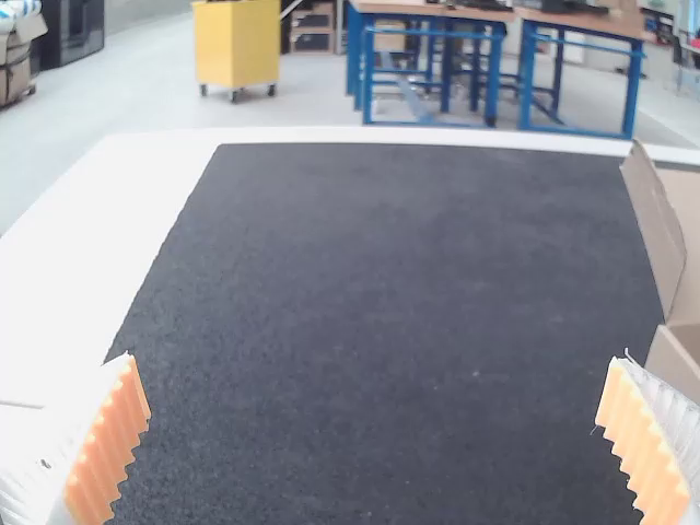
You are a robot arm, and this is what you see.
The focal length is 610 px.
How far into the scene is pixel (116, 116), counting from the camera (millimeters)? ~4386 mm
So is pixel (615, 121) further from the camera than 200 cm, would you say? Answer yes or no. yes
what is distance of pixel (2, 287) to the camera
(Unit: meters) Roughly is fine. ~0.52 m
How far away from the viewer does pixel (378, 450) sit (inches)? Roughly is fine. ~14 in
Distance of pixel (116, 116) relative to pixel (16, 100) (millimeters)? ~2309 mm
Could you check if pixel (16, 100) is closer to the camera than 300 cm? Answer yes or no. no
